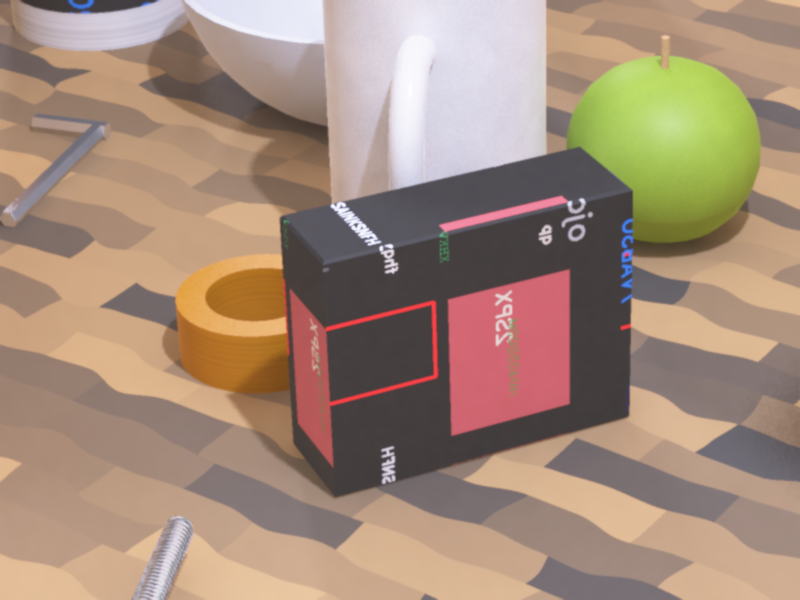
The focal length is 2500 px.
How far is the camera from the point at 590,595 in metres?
0.630

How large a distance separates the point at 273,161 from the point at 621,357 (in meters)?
0.202

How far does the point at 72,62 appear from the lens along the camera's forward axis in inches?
36.60

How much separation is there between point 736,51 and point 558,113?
0.084m

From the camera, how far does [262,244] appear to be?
2.623ft

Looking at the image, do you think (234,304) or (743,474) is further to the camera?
(234,304)

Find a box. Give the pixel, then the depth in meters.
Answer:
(457,317), 0.661 meters

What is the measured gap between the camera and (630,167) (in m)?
0.760

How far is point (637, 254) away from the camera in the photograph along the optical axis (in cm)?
78.6

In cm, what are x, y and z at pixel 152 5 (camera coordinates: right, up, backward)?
(-9.3, 11.0, -93.8)

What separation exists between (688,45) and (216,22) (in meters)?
0.191

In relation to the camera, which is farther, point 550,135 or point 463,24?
point 550,135

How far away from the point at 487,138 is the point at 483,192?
0.234 ft

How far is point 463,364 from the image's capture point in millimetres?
669

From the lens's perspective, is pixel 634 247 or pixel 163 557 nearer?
pixel 163 557

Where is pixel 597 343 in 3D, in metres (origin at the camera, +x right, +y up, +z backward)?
(0.054, -0.012, -0.685)

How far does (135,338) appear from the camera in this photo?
0.750 metres

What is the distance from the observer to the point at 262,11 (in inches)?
36.02
